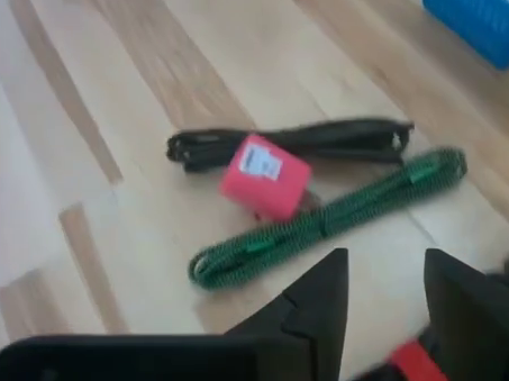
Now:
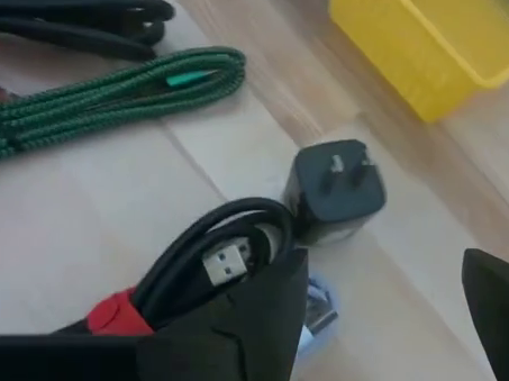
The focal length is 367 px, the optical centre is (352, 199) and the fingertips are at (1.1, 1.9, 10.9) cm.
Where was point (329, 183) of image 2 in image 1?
out of view
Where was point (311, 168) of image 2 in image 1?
out of view
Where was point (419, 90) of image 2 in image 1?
out of view
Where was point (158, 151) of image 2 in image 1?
[407, 232]
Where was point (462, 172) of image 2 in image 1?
out of view
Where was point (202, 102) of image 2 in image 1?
[435, 193]
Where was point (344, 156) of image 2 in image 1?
out of view
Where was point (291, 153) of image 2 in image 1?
[506, 230]
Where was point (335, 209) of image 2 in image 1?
out of view
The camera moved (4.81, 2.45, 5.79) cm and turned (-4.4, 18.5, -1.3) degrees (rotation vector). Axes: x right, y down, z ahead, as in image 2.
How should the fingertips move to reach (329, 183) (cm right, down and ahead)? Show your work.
Same point in image 1: out of view, so can't triangulate
Depth ≈ 14.0 cm
Right of the camera = (x - centre x) · depth / focal length = (329 - 352) · 14.0 / 367 = -0.9 cm
Down from the camera = (y - centre y) · depth / focal length = (183 - 199) · 14.0 / 367 = -0.6 cm
Offset = (right, down, depth) - fingertips = (-0.9, -0.6, 14.0) - (1.1, 1.9, 10.9) = (-2.0, -2.5, 3.1) cm
Between the fingers? no
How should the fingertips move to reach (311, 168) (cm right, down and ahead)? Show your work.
Same point in image 1: out of view, so can't triangulate
Depth ≈ 14.1 cm
Right of the camera = (x - centre x) · depth / focal length = (311 - 352) · 14.1 / 367 = -1.6 cm
Down from the camera = (y - centre y) · depth / focal length = (168 - 199) · 14.1 / 367 = -1.2 cm
Offset = (right, down, depth) - fingertips = (-1.6, -1.2, 14.1) - (1.1, 1.9, 10.9) = (-2.7, -3.1, 3.2) cm
Between the fingers? no
